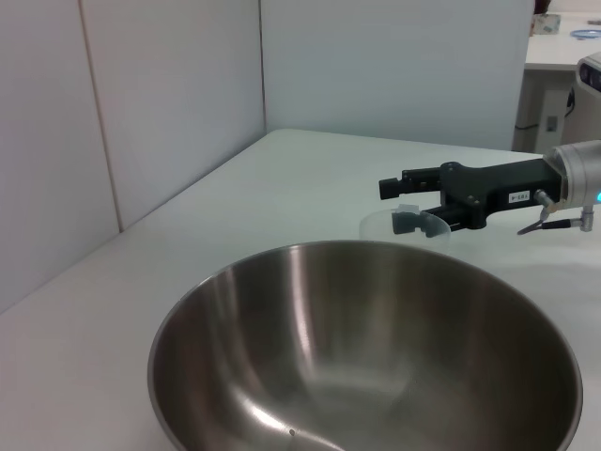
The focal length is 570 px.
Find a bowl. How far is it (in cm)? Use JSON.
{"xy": [366, 349], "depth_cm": 40.5}
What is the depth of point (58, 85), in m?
0.507
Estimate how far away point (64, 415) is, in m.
0.385
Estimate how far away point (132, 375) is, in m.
0.419
